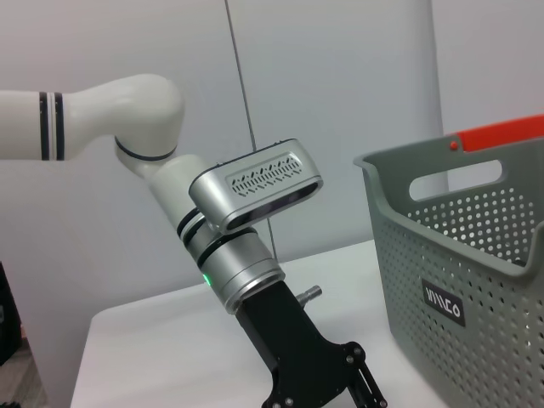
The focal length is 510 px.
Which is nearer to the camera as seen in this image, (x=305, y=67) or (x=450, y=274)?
(x=450, y=274)

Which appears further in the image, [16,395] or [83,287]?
[16,395]

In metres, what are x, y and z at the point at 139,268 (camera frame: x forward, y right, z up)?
(0.822, -0.219, -0.099)

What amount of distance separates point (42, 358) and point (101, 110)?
0.536m

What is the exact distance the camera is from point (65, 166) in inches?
30.11

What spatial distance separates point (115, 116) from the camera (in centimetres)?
46.6

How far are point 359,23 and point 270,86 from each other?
16.8 cm

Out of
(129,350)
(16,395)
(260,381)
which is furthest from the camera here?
(16,395)

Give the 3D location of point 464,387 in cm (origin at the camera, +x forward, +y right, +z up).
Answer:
(39.4, 14.2, -13.7)

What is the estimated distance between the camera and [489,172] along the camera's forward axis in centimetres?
86.5

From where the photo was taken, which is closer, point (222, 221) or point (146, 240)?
point (222, 221)

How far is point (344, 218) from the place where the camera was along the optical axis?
0.870 metres

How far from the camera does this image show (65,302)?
0.812 metres

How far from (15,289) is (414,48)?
72.7 centimetres

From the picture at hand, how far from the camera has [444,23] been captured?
2.643 feet

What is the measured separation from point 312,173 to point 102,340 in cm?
43.2

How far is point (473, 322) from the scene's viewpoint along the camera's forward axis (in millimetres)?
360

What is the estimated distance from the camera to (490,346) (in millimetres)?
347

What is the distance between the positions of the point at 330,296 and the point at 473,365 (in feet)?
1.053

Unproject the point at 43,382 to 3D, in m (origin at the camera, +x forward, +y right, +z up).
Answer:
(0.836, -0.375, -0.285)

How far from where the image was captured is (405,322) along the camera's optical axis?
48.7cm

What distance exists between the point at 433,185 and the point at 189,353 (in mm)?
516

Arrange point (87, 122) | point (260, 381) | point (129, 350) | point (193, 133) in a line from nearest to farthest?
point (87, 122), point (260, 381), point (129, 350), point (193, 133)
